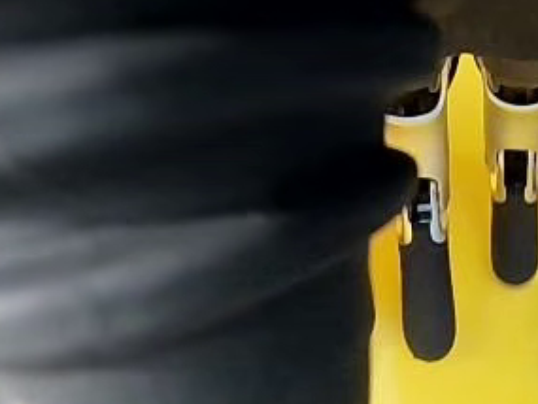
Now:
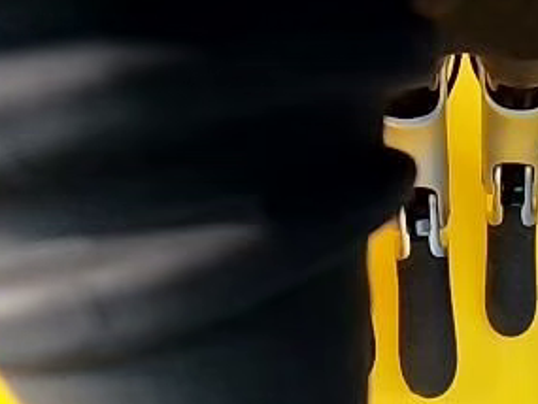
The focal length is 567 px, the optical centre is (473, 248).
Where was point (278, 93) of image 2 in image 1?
on the gripper
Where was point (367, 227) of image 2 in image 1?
on the gripper
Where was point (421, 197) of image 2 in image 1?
on the gripper
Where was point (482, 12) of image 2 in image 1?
on the gripper
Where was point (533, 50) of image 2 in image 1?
on the gripper
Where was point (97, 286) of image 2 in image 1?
on the gripper
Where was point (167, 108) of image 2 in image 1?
on the gripper
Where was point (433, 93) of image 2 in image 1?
on the gripper
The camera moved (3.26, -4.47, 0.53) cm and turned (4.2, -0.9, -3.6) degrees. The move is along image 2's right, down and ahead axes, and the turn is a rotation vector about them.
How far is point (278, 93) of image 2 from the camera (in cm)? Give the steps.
Match in image 1: it moves with the camera, so can't triangulate
Depth ≈ 4.8 cm
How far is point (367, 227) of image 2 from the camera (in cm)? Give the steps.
Match in image 1: it moves with the camera, so can't triangulate
Depth ≈ 6.0 cm
